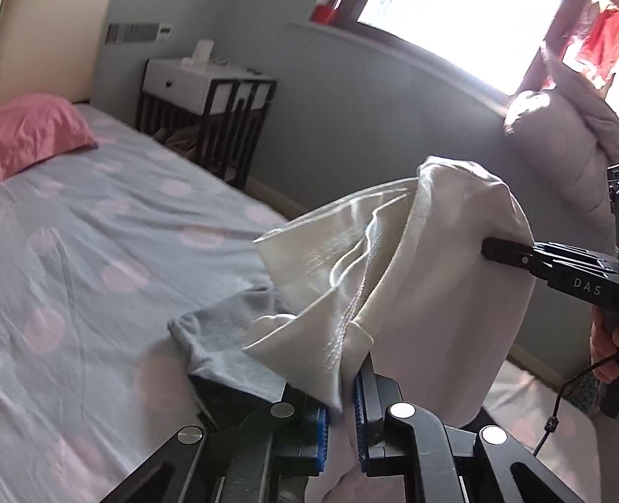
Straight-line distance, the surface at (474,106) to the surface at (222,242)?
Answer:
101.0 centimetres
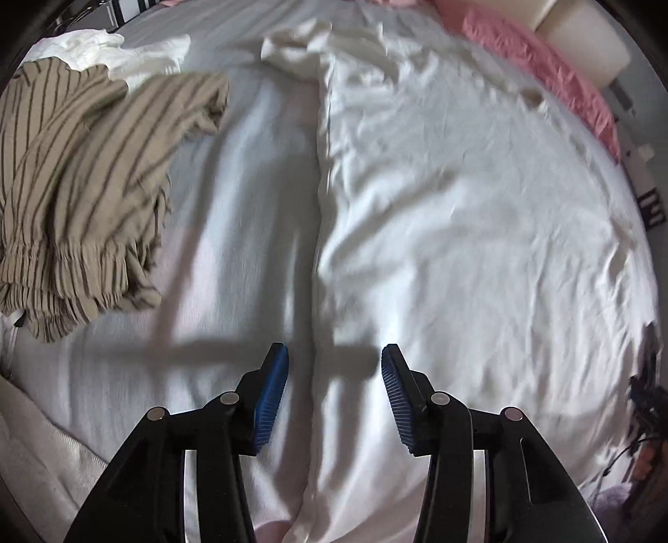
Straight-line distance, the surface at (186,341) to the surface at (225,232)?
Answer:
7.1 centimetres
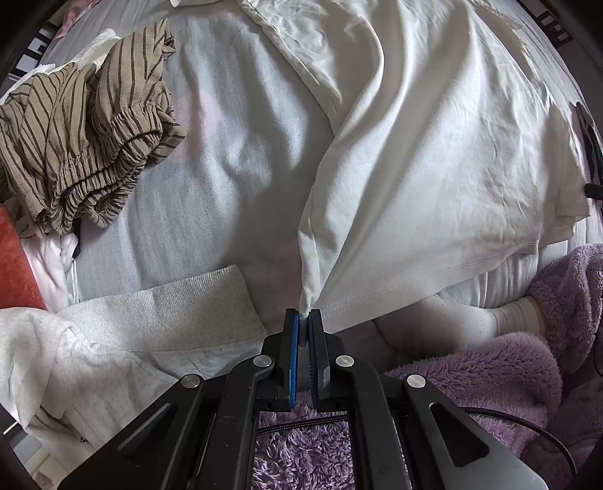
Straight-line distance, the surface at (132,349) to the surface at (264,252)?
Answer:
15.6 centimetres
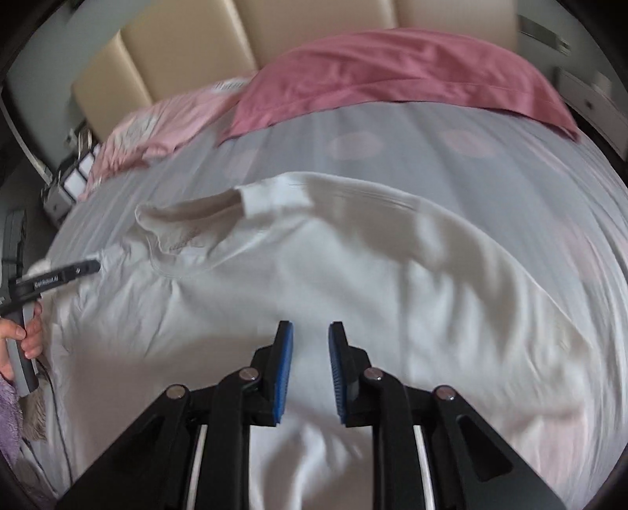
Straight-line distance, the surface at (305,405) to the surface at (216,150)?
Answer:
47.9 centimetres
